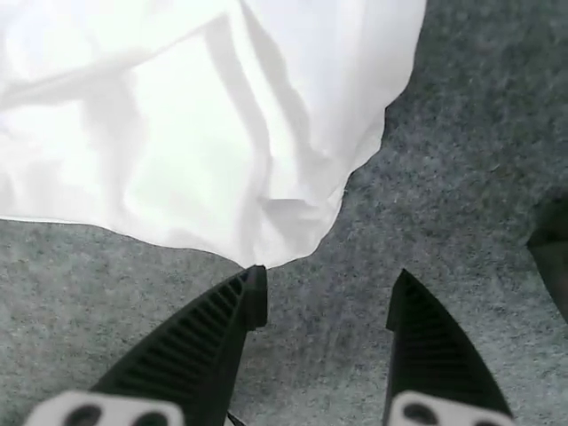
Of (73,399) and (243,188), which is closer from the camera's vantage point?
(73,399)

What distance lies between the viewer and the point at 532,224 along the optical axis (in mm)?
183

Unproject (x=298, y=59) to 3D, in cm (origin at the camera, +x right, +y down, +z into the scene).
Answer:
(0.2, -5.7, 14.8)

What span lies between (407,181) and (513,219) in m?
0.053

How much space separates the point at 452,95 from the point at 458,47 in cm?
1.8

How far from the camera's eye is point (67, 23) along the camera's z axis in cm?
15.2

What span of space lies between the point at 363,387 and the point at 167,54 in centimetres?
19.9

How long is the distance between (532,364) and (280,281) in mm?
146

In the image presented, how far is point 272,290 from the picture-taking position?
0.667 ft

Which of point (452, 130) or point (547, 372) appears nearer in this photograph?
point (452, 130)

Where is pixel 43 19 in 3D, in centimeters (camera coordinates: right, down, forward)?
(-9.5, -7.4, 15.2)

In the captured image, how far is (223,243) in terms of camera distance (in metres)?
0.169

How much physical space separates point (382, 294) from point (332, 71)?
0.112 meters

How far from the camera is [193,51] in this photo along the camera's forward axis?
0.502 ft

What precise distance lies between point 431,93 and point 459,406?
0.122 m

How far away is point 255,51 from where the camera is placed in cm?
14.9

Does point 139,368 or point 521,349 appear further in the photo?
point 521,349

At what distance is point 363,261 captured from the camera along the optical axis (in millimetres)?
194

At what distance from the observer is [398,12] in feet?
0.451

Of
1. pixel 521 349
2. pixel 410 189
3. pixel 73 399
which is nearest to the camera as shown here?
pixel 73 399

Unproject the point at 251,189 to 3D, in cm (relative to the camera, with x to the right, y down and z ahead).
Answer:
(-1.7, -1.0, 16.2)

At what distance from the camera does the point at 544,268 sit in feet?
0.542

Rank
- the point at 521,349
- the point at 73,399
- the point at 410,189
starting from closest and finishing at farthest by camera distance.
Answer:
the point at 73,399, the point at 410,189, the point at 521,349
